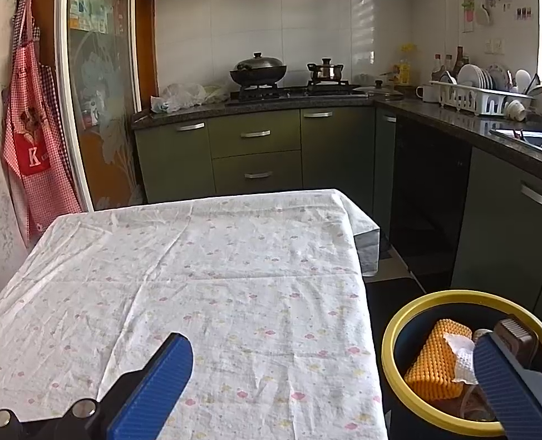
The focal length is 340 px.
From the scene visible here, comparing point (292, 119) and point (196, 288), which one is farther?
point (292, 119)

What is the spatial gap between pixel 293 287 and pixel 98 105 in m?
1.344

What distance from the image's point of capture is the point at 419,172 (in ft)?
4.067

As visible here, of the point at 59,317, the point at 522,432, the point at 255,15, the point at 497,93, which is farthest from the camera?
the point at 255,15

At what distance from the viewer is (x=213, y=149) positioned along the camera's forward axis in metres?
1.735

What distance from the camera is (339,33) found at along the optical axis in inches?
77.11

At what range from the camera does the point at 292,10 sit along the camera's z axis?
1895 millimetres

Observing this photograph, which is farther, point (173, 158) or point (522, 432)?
point (173, 158)

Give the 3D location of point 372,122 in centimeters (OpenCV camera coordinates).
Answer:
(51.4, -51.8, 168.1)

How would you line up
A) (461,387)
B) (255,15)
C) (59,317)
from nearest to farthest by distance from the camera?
(461,387) → (59,317) → (255,15)

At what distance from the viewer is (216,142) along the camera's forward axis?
5.654ft

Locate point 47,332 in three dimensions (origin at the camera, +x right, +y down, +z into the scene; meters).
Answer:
(-0.310, 0.140, 0.371)

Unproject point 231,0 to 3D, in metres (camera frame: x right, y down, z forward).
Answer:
(-0.313, -1.394, 1.855)

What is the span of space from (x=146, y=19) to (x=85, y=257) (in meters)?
1.884

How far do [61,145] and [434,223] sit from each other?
142.5 cm

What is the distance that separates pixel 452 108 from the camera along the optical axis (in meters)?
1.336

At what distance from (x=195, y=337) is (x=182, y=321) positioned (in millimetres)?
35

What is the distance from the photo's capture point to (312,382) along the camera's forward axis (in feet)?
0.925

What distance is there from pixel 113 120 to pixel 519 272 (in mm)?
1710

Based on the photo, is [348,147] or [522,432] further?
[348,147]

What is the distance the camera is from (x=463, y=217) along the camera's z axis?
3.146ft

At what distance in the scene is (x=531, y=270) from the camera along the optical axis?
25.21 inches

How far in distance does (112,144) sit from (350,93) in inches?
49.75
